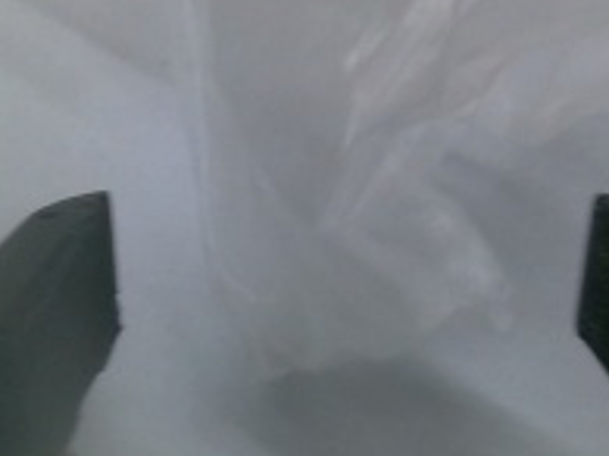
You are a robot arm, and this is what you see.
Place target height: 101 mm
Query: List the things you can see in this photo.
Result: A crumpled clear plastic sheet or bag, a pale surface and two dark gripper fingers.
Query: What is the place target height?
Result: The place target height is 101 mm.
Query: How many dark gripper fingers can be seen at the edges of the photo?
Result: There are two dark gripper fingers.
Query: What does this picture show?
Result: It shows a blurry close-up of crumpled, see-through plastic against a pale surface, with a dark gripper finger at each side.
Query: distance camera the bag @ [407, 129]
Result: 16.1 cm
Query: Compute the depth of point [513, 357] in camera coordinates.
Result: 14.9 cm
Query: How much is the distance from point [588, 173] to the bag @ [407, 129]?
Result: 4.5 cm
